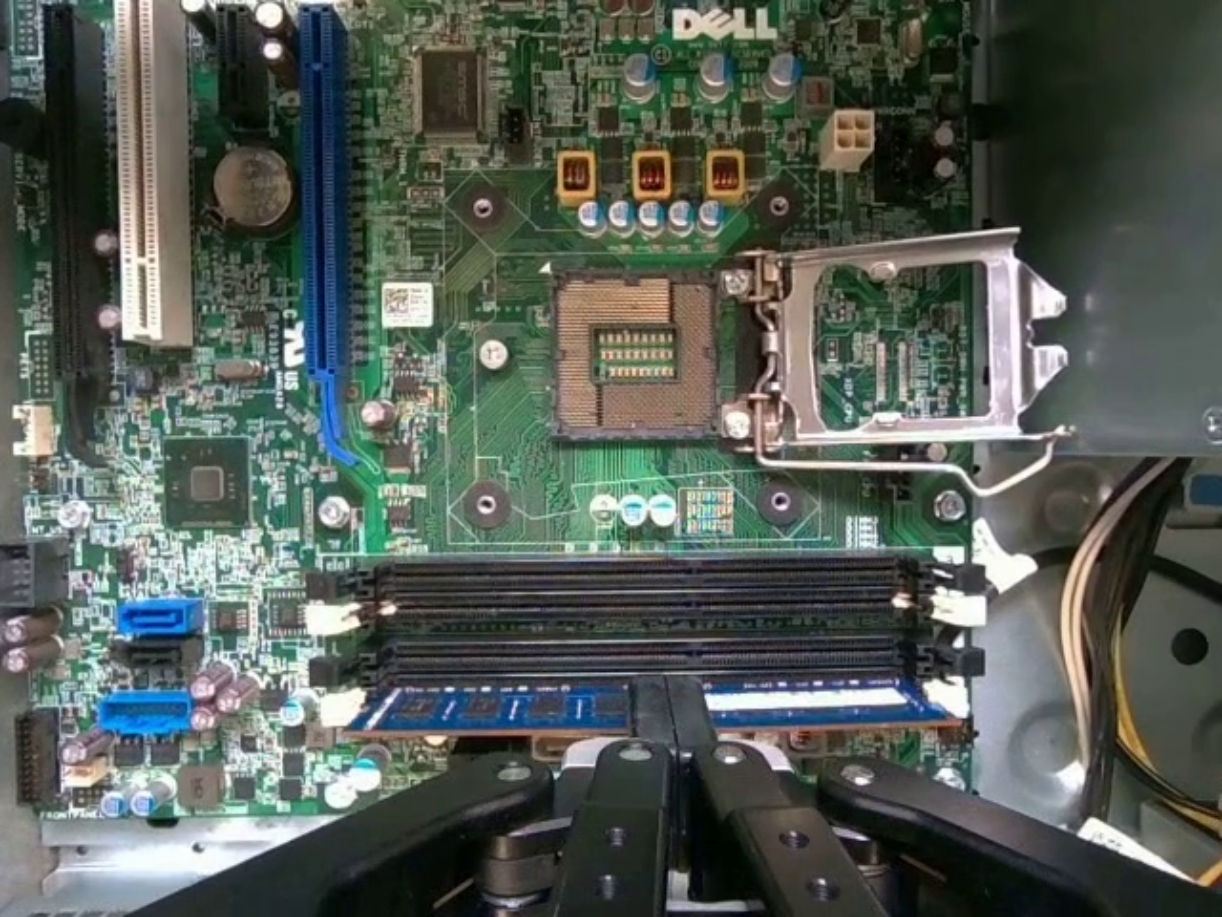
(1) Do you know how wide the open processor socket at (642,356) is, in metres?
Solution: approx. 0.040 metres
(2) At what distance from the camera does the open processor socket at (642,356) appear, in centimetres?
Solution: approx. 19.2 centimetres
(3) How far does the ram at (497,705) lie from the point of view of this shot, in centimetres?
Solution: approx. 17.9 centimetres
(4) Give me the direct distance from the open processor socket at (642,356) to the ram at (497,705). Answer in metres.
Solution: approx. 0.093 metres
